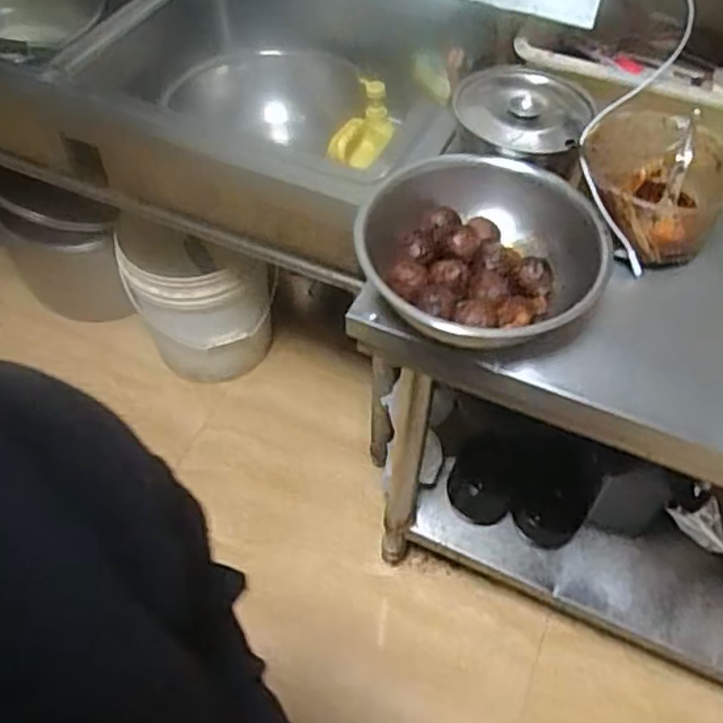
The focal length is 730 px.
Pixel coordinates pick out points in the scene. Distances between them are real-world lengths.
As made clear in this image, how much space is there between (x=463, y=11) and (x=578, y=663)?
3.804 ft

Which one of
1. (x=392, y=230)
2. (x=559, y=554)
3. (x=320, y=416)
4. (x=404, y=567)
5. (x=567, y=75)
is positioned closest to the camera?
(x=392, y=230)

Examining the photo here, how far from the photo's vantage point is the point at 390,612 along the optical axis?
4.681 ft

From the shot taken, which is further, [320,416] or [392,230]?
[320,416]

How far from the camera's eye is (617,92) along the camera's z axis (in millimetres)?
871

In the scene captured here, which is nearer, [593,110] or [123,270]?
[593,110]

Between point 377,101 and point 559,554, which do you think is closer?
point 377,101

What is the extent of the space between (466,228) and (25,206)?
107.5 cm

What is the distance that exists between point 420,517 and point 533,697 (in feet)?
1.204

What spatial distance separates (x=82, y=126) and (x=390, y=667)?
1.066m

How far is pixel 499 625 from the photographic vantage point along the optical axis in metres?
1.384

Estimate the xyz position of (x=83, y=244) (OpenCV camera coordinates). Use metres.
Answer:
(-0.607, -0.258, 1.590)

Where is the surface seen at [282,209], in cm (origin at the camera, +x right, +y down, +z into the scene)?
(-11.3, -22.2, 104.7)

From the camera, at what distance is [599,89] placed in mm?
888

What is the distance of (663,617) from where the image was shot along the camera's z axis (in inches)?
48.88

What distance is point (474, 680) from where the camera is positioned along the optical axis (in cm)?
133.0

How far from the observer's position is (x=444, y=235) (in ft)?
2.703

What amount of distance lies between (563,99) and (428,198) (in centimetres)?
22.3

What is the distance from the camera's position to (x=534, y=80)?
91.1cm

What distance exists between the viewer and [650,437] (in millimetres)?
772

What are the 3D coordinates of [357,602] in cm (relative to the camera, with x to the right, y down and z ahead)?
(-0.7, 46.0, 144.2)

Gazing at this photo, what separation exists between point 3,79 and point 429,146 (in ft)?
2.232

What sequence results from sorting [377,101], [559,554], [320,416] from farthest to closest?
[320,416]
[559,554]
[377,101]
